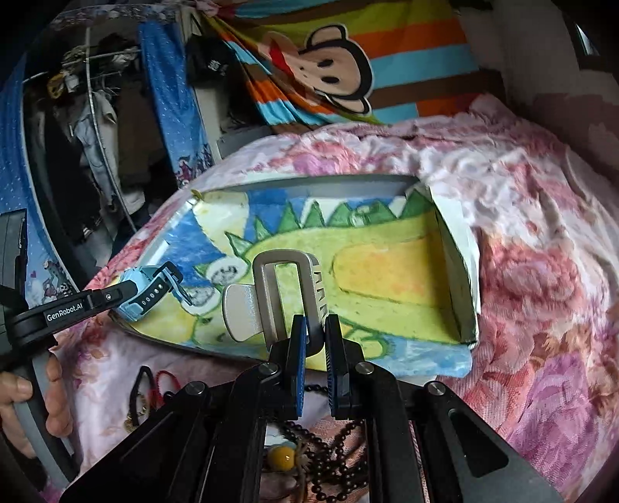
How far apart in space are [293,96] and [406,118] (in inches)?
27.03

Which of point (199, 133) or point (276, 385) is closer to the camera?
point (276, 385)

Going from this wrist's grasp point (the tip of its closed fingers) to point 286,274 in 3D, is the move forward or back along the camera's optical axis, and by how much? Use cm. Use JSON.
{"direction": "forward", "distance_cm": 10.7}

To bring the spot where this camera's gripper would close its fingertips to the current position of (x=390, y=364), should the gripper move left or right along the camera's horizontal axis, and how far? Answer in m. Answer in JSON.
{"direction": "right", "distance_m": 0.046}

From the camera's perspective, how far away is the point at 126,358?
0.186 meters

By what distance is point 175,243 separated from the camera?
0.976ft

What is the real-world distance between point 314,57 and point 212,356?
5.215 feet

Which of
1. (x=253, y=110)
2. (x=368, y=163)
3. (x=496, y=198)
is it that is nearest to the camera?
(x=496, y=198)

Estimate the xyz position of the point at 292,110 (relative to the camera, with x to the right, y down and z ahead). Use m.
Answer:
(-0.098, -0.798, 1.076)

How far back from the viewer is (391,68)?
1.018 meters

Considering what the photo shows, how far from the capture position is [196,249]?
0.958 feet

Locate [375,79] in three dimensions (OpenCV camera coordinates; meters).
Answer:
(0.386, -1.097, 1.088)

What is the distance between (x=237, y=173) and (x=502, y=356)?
0.487 metres

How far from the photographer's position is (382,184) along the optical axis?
0.970 feet

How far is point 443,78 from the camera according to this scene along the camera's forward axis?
3.117ft

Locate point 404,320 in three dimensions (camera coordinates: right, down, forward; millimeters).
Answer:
(75, 48, 175)

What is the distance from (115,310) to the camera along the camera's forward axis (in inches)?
6.33

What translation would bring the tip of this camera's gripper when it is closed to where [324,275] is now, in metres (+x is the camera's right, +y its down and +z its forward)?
(0.012, -0.023, 0.097)

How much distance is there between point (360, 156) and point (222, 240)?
54.5cm

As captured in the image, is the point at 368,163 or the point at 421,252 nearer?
the point at 421,252

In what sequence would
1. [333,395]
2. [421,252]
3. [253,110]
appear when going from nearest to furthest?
[333,395], [421,252], [253,110]

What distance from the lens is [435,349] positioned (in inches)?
5.15

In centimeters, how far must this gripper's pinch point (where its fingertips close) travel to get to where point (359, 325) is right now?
6.2

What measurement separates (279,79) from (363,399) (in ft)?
4.872

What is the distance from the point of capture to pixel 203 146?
1116 mm

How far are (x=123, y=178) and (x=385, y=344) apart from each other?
107.4 cm

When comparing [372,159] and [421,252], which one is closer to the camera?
[421,252]
